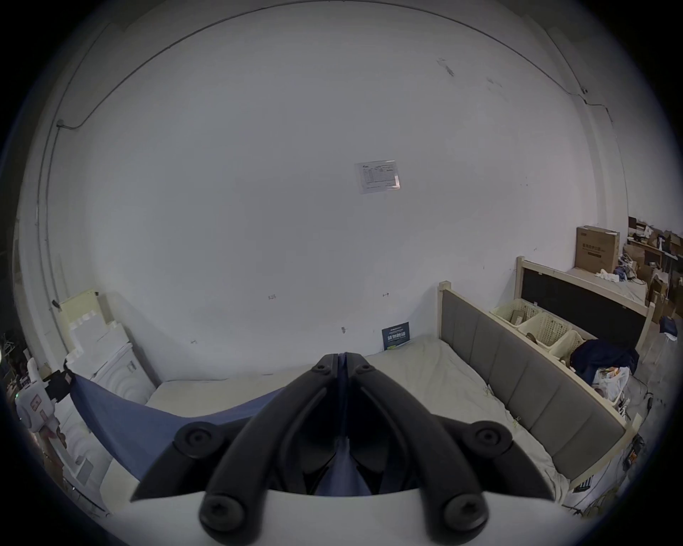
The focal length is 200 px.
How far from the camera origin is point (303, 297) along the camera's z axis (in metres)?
1.063

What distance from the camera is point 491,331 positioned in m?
0.644

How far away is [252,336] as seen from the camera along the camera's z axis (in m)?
1.078

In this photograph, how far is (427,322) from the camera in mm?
1189

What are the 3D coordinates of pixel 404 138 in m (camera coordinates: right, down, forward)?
(0.348, -0.738, 0.911)

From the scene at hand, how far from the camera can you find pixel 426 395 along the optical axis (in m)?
0.717

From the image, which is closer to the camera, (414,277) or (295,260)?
(295,260)

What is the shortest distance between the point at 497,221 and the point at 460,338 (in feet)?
2.821

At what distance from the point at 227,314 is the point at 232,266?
0.948 feet

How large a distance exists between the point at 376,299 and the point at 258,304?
65.7 cm

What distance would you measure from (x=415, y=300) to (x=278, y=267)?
800 mm

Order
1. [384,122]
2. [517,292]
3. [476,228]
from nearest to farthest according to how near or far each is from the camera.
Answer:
[384,122] → [476,228] → [517,292]

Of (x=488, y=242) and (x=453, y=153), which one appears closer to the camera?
(x=453, y=153)

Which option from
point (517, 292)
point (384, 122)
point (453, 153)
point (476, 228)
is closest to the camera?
point (384, 122)

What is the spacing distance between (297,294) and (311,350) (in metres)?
0.361

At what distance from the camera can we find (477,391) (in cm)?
62.4

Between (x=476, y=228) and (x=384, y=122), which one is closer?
(x=384, y=122)

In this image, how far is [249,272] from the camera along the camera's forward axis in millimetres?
999

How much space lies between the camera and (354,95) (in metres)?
0.815

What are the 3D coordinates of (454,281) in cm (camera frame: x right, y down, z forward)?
(71.3, 5.1, 114.6)

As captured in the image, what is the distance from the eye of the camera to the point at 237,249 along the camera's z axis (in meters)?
0.964

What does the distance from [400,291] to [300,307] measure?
1.872ft

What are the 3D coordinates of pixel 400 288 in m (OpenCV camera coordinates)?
(0.335, 0.085, 1.113)
